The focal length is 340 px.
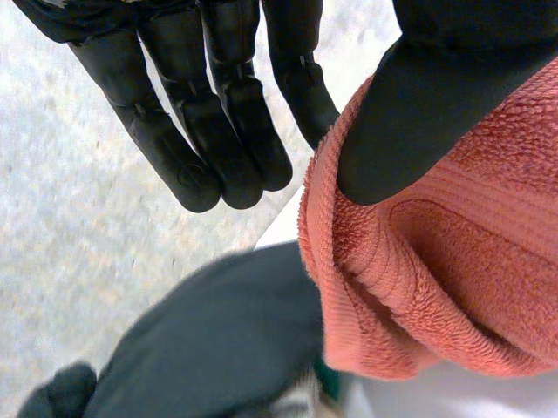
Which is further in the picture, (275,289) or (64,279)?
(64,279)

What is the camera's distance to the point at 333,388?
0.834 ft

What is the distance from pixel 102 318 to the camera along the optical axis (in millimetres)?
560

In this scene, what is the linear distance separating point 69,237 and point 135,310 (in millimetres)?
161

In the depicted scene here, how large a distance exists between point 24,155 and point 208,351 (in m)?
0.469

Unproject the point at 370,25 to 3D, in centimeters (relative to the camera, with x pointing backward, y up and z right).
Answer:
(-76.5, 42.0, 20.3)

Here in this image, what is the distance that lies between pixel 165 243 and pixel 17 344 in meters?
0.259

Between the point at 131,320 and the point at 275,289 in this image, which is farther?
the point at 131,320

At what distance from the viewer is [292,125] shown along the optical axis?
69.5 centimetres

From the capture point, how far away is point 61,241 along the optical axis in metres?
0.530

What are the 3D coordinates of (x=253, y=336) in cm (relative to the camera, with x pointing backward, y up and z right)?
(-23.0, -8.4, -1.8)

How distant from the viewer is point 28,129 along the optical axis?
50.3 cm

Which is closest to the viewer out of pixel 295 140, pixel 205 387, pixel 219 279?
pixel 205 387

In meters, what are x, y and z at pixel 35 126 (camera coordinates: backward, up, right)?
(-0.507, 0.128, -0.365)

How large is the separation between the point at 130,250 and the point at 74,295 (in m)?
0.108

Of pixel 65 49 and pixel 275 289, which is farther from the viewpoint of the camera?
pixel 65 49

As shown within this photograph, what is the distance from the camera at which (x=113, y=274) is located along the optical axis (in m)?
0.565

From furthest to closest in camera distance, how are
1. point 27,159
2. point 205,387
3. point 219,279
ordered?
point 27,159
point 219,279
point 205,387

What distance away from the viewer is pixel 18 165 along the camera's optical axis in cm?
50.1

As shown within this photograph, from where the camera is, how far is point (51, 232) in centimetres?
52.3

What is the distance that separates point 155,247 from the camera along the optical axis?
23.27 inches

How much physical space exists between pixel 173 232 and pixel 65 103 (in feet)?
0.857

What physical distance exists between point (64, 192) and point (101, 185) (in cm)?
5.3
